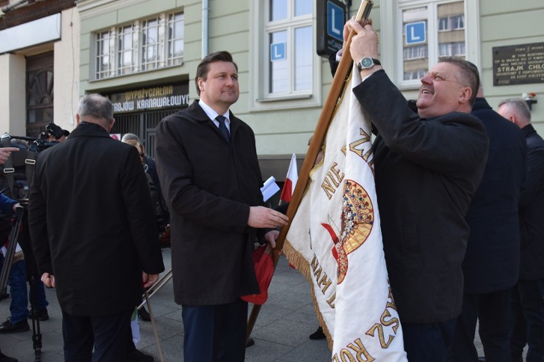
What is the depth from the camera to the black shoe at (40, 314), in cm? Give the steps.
Opposite edges: (28, 316), (48, 314)
Real span parallel to the image plane ≈ 19.4 cm
Span in the image = √((48 − 28)² + (316 − 314)²) = 20 px
Focal length ≈ 480 px
Distance from the camera = focal length × real span / span in the image = 480 × 19.4 / 20 = 465.6 cm
